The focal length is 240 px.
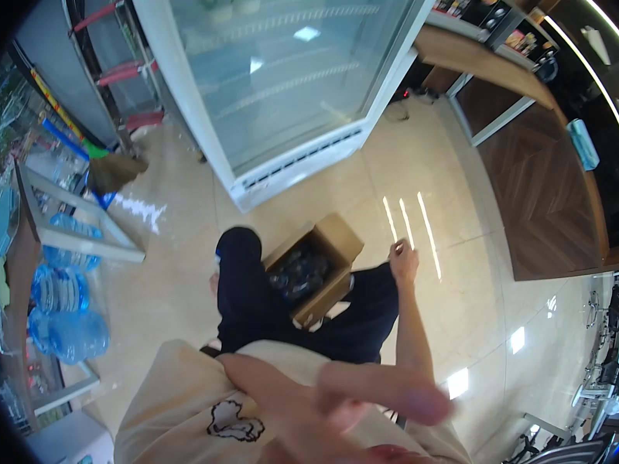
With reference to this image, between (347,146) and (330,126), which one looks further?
(347,146)

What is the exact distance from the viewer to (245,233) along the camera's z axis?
2.332 ft

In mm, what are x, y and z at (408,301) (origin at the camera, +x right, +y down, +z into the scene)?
(231, 162, 504)

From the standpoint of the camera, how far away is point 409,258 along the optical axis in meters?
0.581

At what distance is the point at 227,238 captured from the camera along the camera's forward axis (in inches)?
27.36

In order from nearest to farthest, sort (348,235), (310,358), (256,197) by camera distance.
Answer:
(310,358) < (348,235) < (256,197)

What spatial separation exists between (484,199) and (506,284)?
1.924 ft

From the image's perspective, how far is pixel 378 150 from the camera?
1.217 metres

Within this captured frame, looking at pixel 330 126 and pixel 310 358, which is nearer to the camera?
pixel 310 358

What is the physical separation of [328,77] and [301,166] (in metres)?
0.356

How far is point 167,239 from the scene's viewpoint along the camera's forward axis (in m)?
0.935

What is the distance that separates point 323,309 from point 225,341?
31.1 centimetres

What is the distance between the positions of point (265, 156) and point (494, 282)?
1.471 meters

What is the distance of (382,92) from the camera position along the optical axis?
2.231ft

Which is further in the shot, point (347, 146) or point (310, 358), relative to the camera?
point (347, 146)

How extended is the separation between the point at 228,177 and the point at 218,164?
0.285ft

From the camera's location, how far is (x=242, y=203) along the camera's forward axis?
2.781 feet

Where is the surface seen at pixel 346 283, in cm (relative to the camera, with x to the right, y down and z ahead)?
(11.4, 16.3, 72.9)

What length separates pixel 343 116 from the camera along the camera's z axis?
788mm

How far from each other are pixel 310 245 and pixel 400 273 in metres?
0.473

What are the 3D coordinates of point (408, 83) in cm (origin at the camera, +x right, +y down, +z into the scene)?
(65.3, -100.7, 127.3)

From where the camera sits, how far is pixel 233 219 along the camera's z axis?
1.122 meters

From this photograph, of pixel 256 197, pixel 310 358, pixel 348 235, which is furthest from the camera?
pixel 256 197
